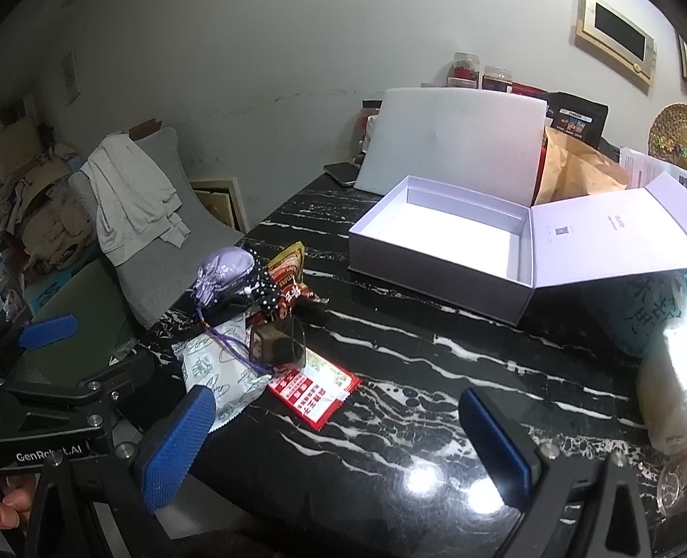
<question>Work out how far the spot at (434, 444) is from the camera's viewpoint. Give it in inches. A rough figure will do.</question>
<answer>Close to 8 inches.</answer>
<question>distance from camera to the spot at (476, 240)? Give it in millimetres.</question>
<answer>Around 419 millimetres.</answer>
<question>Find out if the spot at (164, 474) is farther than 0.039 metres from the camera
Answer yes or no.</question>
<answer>Yes</answer>
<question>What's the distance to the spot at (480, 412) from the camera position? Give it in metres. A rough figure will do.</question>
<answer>The camera is 0.08 metres from the spot at (480, 412).</answer>
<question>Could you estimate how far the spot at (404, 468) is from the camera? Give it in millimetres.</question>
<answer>That's 190 millimetres.</answer>
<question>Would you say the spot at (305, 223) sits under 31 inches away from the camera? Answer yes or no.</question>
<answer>Yes</answer>
